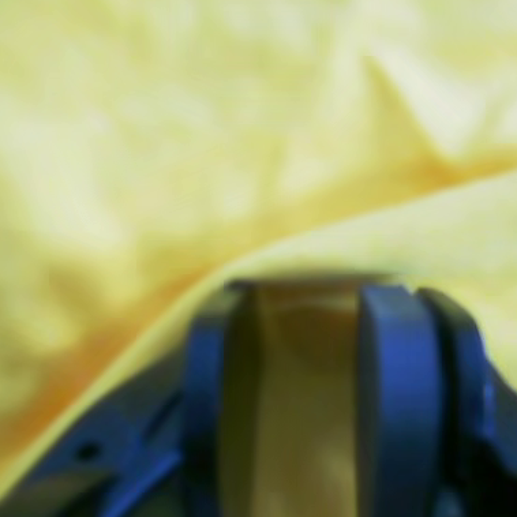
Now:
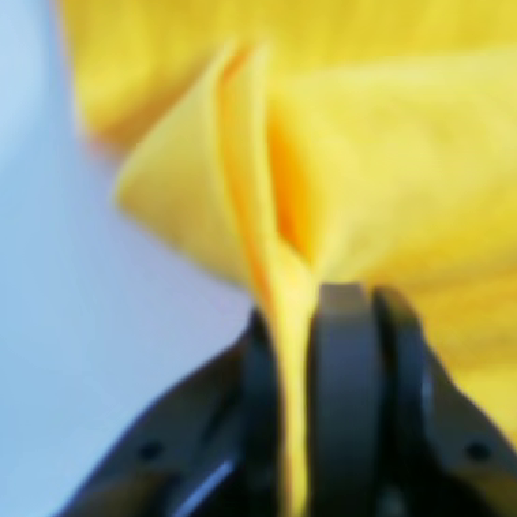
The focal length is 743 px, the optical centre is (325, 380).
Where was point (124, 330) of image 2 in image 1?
out of view
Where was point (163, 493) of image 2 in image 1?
on the gripper
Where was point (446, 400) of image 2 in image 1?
on the gripper
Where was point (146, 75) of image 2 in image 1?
out of view
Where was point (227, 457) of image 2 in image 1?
on the gripper
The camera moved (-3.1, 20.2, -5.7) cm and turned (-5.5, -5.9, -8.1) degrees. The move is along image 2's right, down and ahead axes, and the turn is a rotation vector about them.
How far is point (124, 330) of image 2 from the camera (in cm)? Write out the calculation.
Match in image 1: out of view, so can't triangulate
Estimated depth ≈ 20.3 cm
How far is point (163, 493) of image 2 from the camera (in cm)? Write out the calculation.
Match in image 1: it moves with the camera, so can't triangulate
Estimated depth ≈ 7.9 cm
